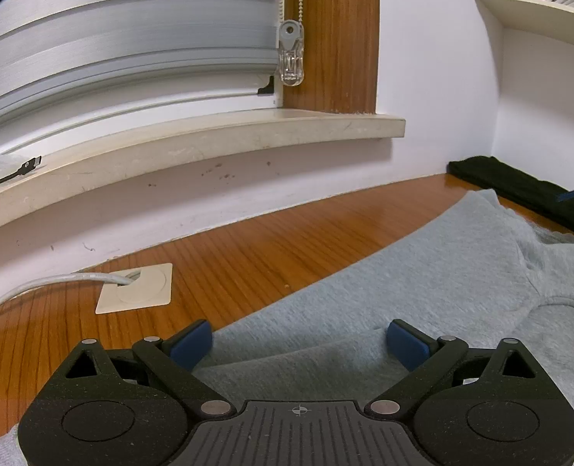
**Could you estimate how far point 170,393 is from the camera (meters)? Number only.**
0.065

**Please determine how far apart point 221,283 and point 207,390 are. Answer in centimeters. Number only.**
16.5

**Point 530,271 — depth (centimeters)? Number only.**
19.8

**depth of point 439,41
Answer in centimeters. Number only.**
39.0

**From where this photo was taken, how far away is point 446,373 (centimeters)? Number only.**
6.7

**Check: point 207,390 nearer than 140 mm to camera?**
yes

